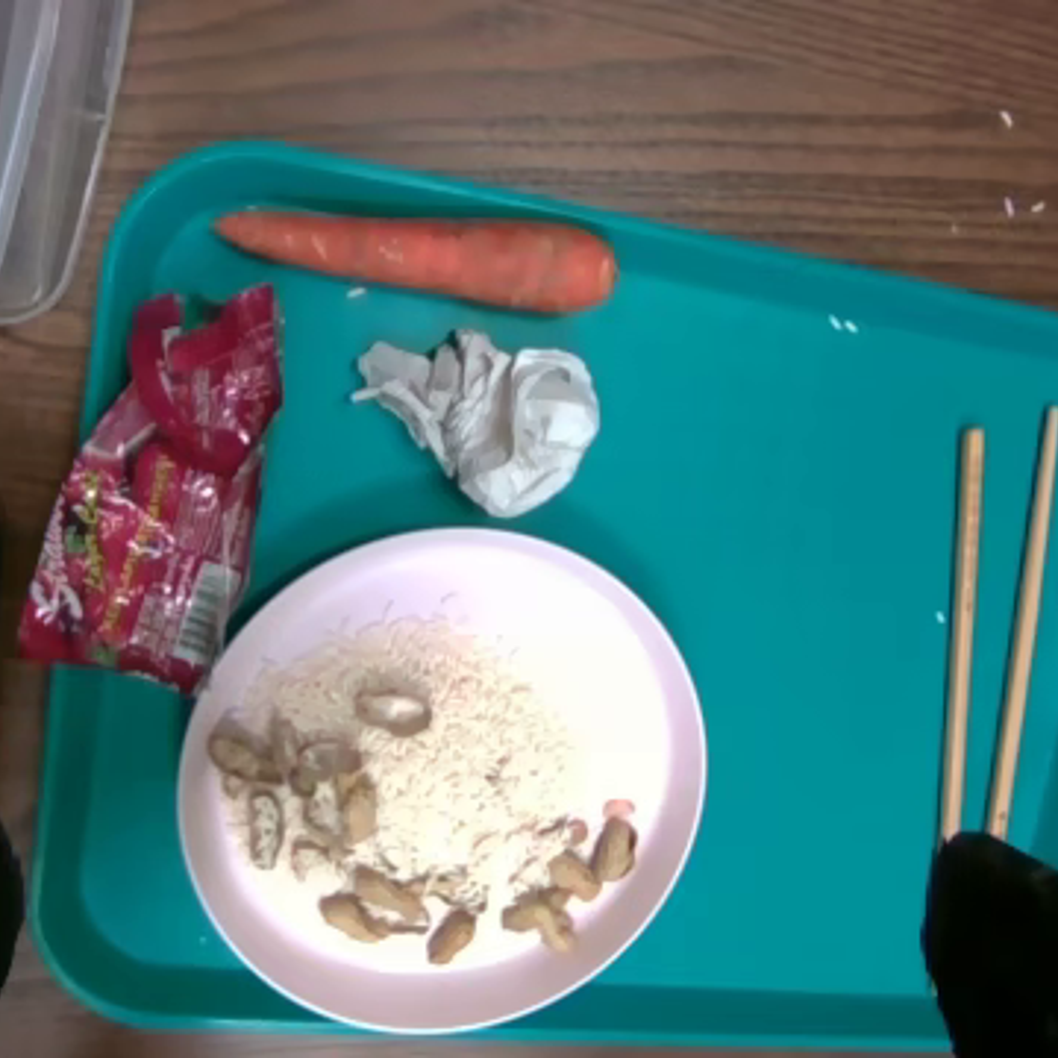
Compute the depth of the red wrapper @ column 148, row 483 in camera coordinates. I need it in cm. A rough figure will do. Somewhere near 30 centimetres.
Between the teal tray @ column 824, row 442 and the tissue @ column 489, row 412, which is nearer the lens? The tissue is nearer the lens.
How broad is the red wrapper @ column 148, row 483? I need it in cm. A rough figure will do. I'd estimate 6 centimetres.
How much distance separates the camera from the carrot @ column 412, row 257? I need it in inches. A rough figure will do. Estimated at 12 inches.
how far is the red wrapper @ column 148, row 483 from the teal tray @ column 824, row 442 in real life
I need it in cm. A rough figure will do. That's roughly 24 centimetres.
